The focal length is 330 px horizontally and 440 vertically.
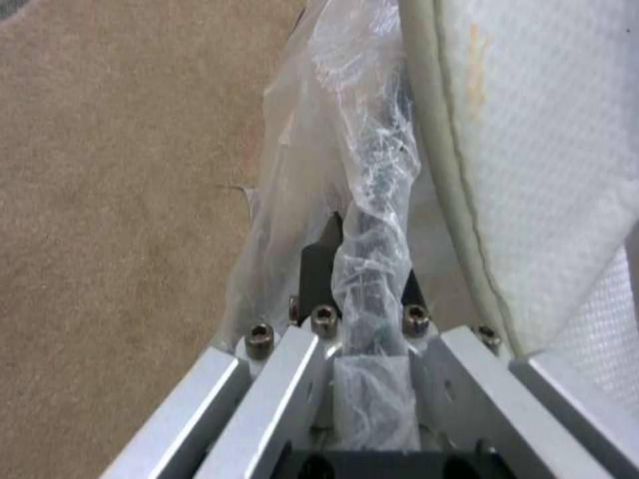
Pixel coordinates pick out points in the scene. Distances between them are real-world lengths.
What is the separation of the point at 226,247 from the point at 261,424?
394mm

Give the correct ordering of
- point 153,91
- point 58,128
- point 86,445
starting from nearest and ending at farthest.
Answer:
1. point 86,445
2. point 58,128
3. point 153,91

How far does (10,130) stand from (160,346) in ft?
0.866

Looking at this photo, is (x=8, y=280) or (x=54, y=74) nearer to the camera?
(x=8, y=280)

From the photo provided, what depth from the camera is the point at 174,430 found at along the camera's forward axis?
0.068 m

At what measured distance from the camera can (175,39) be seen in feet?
1.658

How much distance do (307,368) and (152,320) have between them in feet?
1.181

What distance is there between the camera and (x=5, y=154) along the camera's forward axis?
0.369 m

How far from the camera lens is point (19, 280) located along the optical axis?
0.341m

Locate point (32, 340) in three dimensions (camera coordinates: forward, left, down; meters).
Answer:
(0.331, 0.300, 0.078)

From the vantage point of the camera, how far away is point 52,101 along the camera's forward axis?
40.6 cm

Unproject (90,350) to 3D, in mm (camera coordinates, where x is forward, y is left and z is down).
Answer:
(349, 252, 90)

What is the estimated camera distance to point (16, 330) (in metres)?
0.328

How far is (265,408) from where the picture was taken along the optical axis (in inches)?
2.84

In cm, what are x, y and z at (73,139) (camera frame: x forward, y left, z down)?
(40.3, 31.2, -9.7)

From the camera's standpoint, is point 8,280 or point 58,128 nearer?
point 8,280

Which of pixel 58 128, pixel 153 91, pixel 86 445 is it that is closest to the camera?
pixel 86 445

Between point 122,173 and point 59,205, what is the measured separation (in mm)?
74

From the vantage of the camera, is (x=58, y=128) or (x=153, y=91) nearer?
(x=58, y=128)

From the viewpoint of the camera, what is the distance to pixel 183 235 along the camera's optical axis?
0.425 m

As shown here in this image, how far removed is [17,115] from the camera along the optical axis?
0.385 m

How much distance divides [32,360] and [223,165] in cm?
27.8

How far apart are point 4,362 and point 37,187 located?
0.149m
